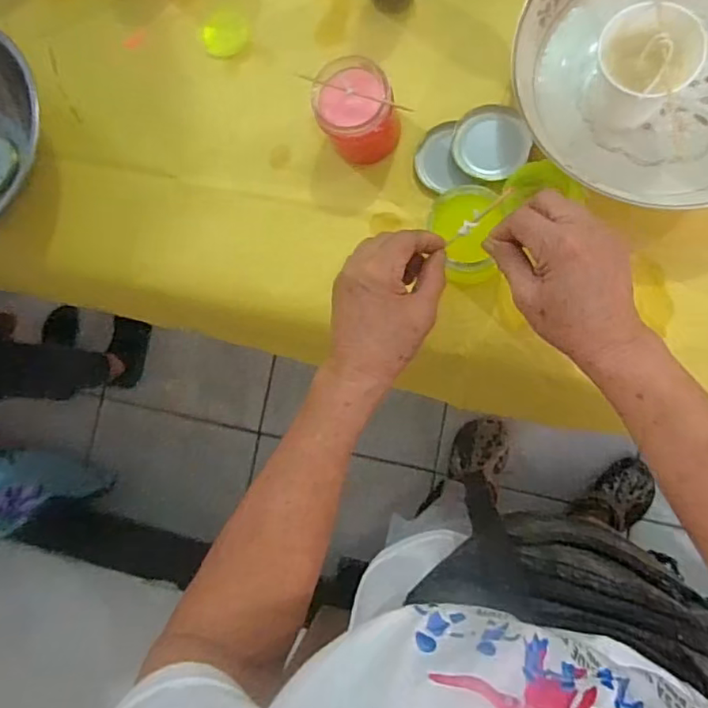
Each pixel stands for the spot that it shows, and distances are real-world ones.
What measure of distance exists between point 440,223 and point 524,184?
0.089 metres

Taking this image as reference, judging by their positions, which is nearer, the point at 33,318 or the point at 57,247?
the point at 57,247

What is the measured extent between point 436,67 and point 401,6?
6.4cm

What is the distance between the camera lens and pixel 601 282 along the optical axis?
0.343 m

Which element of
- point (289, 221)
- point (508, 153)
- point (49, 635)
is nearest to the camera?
point (508, 153)

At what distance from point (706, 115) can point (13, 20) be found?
2.167 feet

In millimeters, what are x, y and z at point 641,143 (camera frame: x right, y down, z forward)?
(243, -179, 447)

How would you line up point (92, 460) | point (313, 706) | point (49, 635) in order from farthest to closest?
point (92, 460) > point (49, 635) > point (313, 706)

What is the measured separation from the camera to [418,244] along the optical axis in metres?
0.397

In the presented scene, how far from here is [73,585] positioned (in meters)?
0.908

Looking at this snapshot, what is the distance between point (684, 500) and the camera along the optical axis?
1.049 feet

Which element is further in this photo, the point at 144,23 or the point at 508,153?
the point at 144,23

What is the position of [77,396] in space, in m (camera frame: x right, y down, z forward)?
(-0.603, 0.084, 1.279)

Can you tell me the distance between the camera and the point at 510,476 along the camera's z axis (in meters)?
1.145

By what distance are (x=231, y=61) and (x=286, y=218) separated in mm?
164

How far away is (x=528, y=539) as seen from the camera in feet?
1.414

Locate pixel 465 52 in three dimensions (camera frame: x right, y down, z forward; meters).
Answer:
(0.103, -0.278, 0.484)

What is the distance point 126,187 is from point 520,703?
519 mm

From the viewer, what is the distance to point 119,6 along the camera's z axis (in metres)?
0.541

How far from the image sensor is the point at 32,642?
83.7cm

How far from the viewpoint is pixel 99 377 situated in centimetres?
128.1

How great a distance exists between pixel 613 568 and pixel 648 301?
8.44 inches

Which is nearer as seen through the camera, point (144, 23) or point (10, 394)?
point (144, 23)
